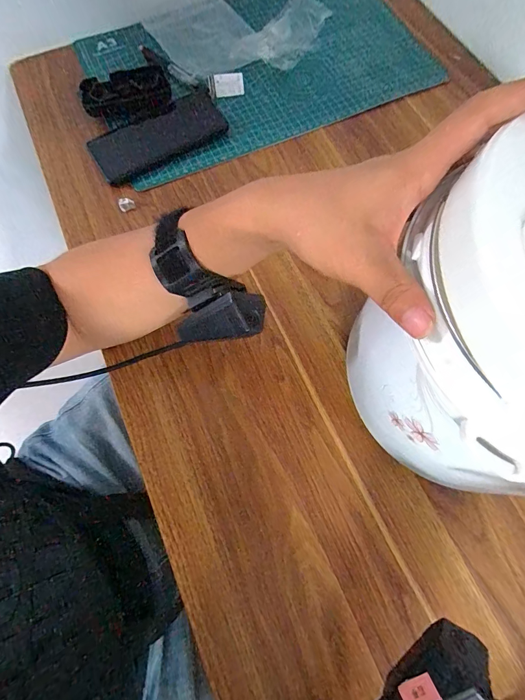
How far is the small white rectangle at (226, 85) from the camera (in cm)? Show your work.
Edges: (207, 85), (244, 85)
Physical size ≈ 4.8 cm
Size in the image = 244 - 207 = 37 px
Focal length ≈ 370 px
Distance from the camera = focal length * physical size / size in the image = 370 * 4.8 / 37 = 48.0 cm
